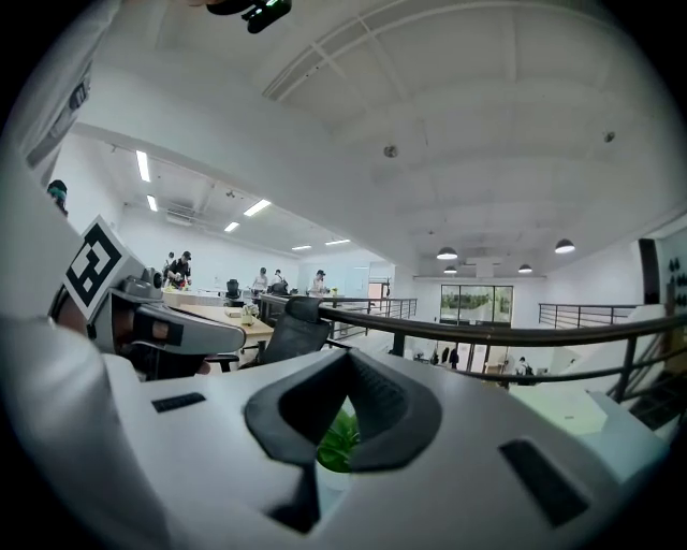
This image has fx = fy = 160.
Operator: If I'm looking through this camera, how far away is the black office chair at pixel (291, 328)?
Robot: ~41.4 in
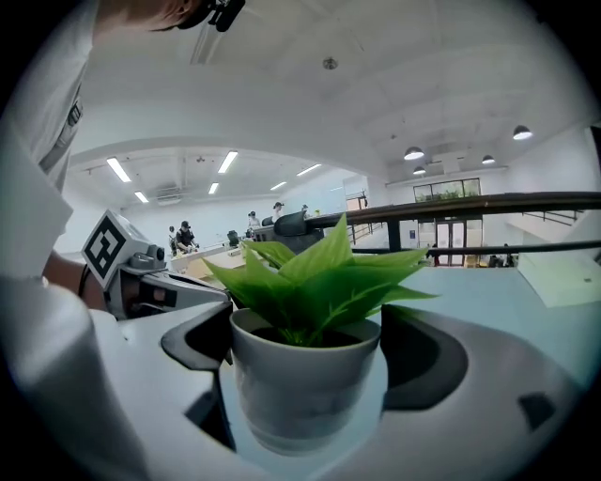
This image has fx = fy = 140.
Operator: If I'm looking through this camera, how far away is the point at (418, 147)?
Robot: ~99.4 in
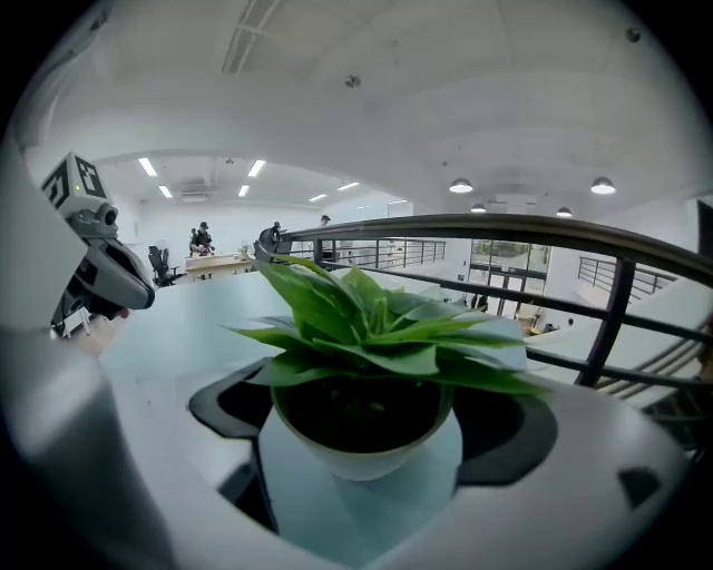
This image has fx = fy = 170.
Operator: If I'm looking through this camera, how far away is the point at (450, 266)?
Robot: ~288.3 in
